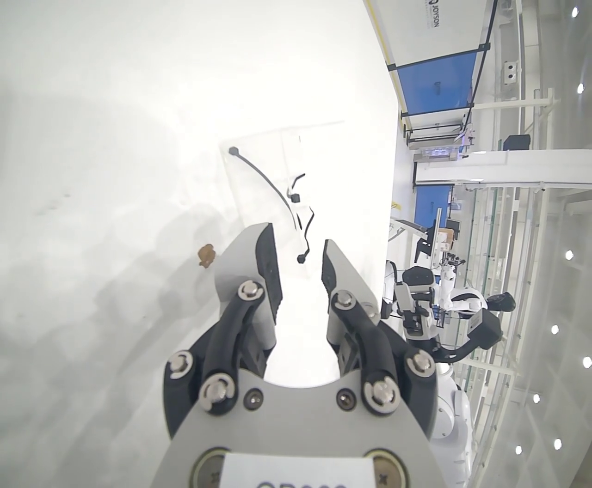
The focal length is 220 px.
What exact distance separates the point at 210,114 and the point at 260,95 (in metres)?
0.051

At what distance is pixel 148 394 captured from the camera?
0.108 m

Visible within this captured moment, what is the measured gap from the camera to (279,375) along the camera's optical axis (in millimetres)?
212

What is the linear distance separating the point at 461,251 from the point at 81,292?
6.659 metres

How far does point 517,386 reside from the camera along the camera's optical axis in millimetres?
4393

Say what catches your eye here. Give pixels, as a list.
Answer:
- glassy clear box (258,137)
- zip ties (265,179)

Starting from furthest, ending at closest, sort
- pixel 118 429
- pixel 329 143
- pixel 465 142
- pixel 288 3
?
pixel 465 142
pixel 329 143
pixel 288 3
pixel 118 429

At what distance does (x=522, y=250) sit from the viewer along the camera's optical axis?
4.618 m

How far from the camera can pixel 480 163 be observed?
4.432m

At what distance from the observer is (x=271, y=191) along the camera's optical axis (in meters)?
0.177

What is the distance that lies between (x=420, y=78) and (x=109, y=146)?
3790 mm

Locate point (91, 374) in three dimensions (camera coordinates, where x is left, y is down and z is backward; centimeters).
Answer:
(8.9, 5.5, -8.7)

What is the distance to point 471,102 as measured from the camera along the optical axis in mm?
3125

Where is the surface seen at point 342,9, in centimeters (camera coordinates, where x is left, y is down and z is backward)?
(-4.9, -28.6, -25.0)

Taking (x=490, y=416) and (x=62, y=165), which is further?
(x=490, y=416)

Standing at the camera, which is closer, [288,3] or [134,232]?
[134,232]

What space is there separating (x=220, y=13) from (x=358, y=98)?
25.8 centimetres

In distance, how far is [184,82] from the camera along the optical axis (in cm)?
10.8
